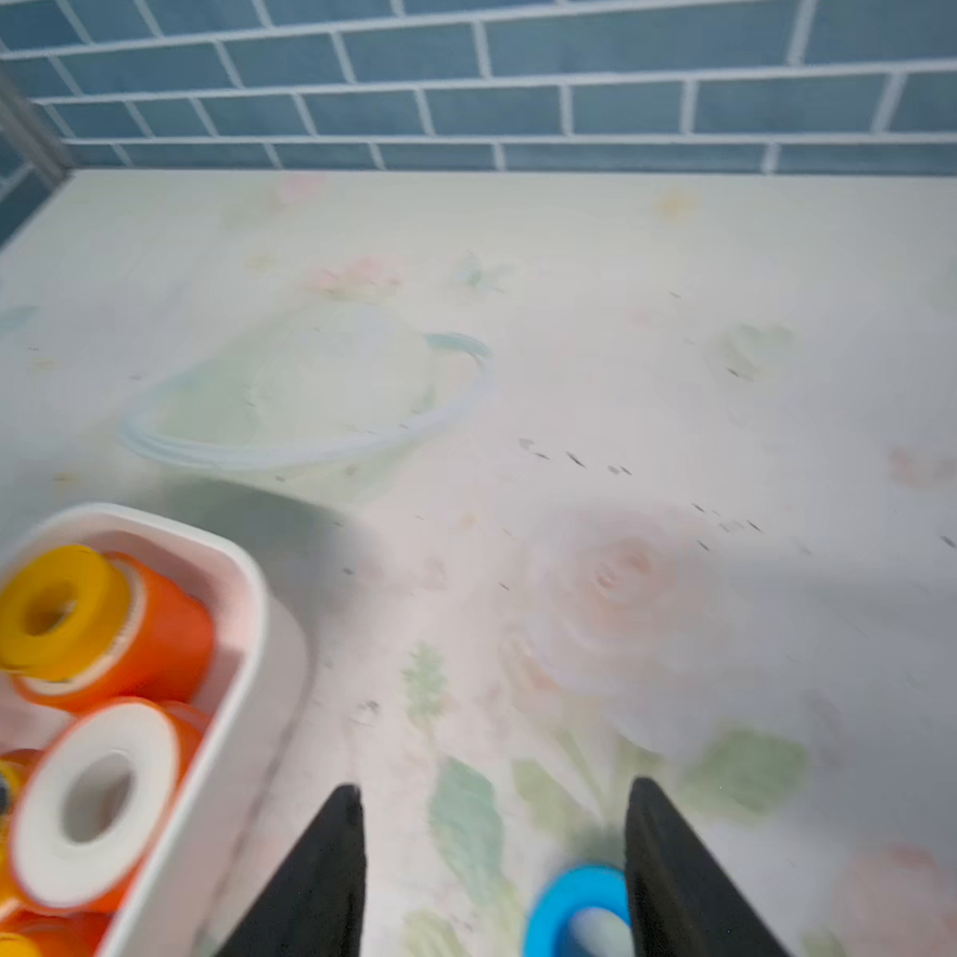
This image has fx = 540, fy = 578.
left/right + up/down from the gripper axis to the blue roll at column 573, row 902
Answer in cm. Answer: right by 3.4 and down by 12.9
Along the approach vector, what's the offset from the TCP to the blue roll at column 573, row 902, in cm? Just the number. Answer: 5.4
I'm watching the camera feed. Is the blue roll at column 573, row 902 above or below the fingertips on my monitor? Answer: below
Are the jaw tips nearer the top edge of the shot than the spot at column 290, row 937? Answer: yes
